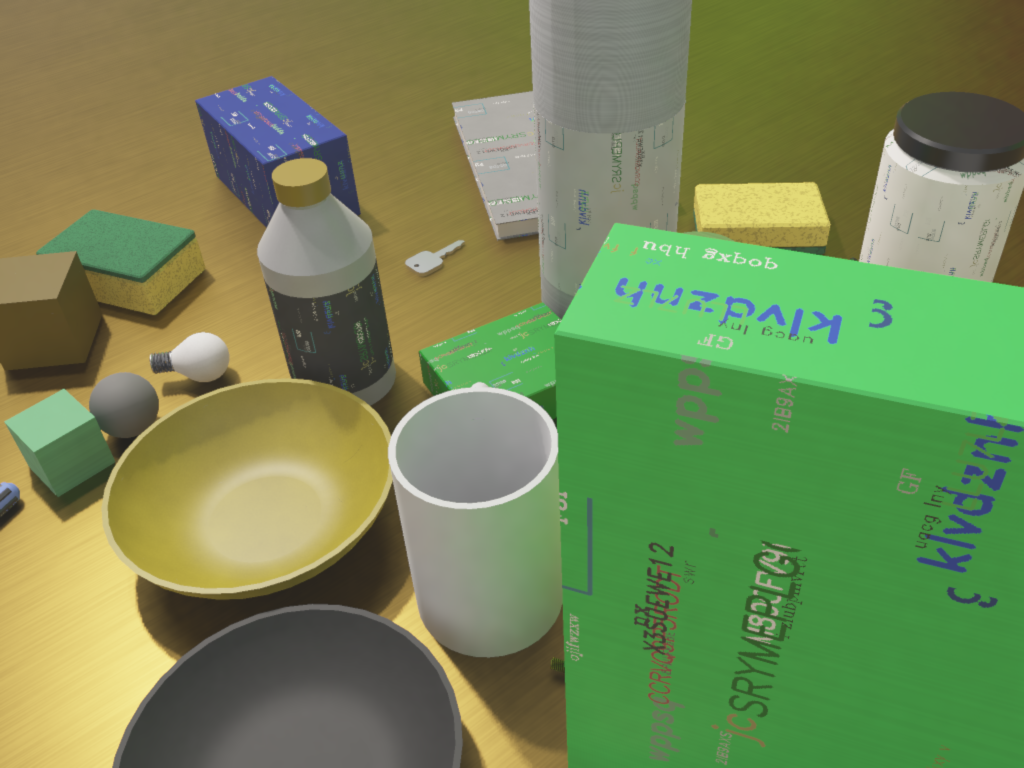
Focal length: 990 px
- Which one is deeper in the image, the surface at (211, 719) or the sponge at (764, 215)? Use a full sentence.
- Of the sponge at (764, 215) and the surface at (211, 719), the one with the larger depth is the sponge at (764, 215).
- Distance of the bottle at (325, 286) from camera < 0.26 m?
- no
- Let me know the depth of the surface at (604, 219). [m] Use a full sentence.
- The surface at (604, 219) has a depth from the camera of 0.583 m.
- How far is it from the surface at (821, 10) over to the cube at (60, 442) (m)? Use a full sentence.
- The surface at (821, 10) and the cube at (60, 442) sit about 0.867 m from each other.
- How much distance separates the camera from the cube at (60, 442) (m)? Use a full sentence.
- The cube at (60, 442) has a depth from the camera of 0.561 m.
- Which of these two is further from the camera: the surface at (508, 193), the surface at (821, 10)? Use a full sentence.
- Ranking the surface at (508, 193) and the surface at (821, 10) by depth, the farther comes out as the surface at (821, 10).
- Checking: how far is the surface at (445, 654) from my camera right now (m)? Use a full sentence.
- From the viewpoint of this photo, the surface at (445, 654) is 0.484 m away.
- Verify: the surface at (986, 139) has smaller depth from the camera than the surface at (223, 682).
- no
